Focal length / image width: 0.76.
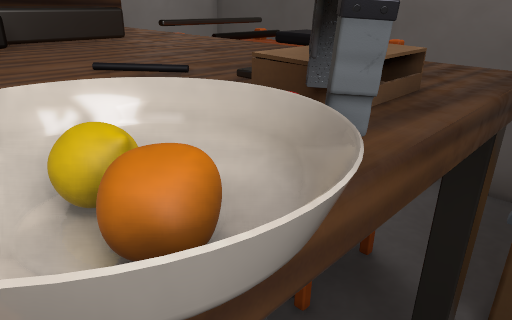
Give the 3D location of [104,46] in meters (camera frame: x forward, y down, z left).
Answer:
(0.912, -0.264, 0.352)

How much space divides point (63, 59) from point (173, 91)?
0.55 meters

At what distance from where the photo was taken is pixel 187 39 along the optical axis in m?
1.10

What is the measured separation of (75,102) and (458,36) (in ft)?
6.57

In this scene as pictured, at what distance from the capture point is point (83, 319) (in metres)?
0.09

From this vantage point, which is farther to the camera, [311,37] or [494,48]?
[494,48]

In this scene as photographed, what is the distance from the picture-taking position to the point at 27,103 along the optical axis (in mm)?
244

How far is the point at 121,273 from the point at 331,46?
0.29m

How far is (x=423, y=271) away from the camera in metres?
0.81

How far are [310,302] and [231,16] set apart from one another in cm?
220.5

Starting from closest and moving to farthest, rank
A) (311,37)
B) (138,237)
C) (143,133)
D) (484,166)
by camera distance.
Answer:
(138,237), (143,133), (311,37), (484,166)

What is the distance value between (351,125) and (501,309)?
1222mm

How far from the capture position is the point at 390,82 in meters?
0.45

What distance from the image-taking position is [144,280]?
3.44 inches

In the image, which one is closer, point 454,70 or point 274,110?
point 274,110

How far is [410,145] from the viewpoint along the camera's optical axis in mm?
323

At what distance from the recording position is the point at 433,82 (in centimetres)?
57.3

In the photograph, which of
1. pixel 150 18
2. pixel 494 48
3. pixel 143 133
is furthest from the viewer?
pixel 150 18

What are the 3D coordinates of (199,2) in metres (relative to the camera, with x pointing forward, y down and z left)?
(2.791, -1.119, 0.401)

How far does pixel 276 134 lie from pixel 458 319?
1230 mm

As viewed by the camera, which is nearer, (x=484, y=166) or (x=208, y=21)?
(x=484, y=166)

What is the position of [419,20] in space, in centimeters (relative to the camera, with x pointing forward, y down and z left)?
(196.0, -69.6, -81.6)

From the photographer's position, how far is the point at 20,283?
78 mm
